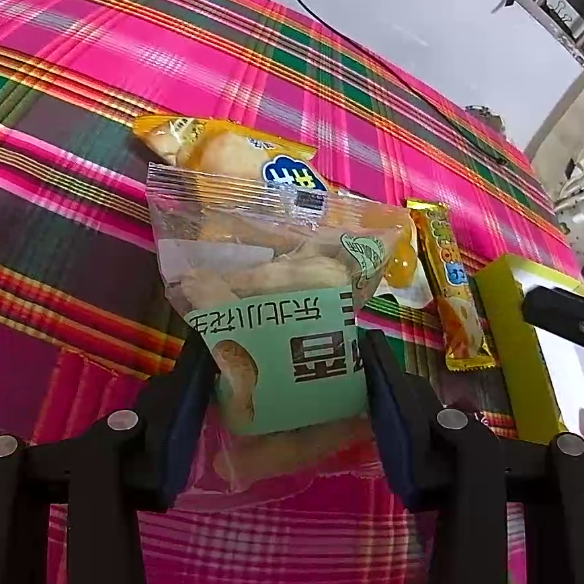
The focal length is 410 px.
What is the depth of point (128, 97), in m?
0.239
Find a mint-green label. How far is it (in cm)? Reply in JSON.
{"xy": [286, 353], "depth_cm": 9.7}
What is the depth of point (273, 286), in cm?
10.6
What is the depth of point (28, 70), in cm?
21.2
